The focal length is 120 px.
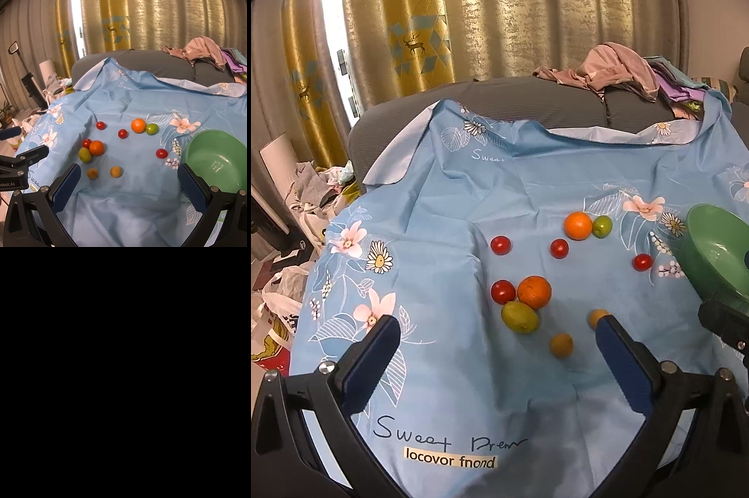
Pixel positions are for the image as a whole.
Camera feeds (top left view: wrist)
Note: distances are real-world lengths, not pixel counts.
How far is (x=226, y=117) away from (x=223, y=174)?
0.30 m

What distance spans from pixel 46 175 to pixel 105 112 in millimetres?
291

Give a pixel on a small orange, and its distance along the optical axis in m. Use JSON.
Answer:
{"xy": [138, 125], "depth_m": 0.347}

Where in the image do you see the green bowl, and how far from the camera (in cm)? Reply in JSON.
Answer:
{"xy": [223, 163], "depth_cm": 21.5}

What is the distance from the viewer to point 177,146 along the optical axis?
10.37 inches

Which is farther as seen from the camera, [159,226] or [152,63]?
[152,63]

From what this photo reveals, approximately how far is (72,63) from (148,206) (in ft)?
4.37

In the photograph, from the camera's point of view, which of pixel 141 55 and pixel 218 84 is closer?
pixel 218 84

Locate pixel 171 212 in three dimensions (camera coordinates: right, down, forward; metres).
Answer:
(0.085, 0.161, 0.154)

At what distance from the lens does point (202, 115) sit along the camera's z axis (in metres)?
0.38

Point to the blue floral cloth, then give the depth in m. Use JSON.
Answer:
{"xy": [130, 199], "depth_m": 0.189}

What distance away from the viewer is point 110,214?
17.4 centimetres

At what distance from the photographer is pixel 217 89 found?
1.446 ft

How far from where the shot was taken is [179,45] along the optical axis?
2.507 ft

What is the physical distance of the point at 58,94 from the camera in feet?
2.33

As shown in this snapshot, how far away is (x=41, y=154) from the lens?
0.407 ft

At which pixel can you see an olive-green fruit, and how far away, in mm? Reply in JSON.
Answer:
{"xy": [85, 155], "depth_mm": 284}

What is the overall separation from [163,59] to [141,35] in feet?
1.56

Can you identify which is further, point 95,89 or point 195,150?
point 95,89

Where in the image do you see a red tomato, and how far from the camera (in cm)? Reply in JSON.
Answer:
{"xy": [86, 142], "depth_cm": 32.4}

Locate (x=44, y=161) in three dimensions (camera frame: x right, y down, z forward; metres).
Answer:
(-0.256, 0.116, 0.301)

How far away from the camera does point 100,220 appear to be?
0.517ft

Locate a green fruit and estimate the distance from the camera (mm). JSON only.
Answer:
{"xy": [151, 129], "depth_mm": 338}
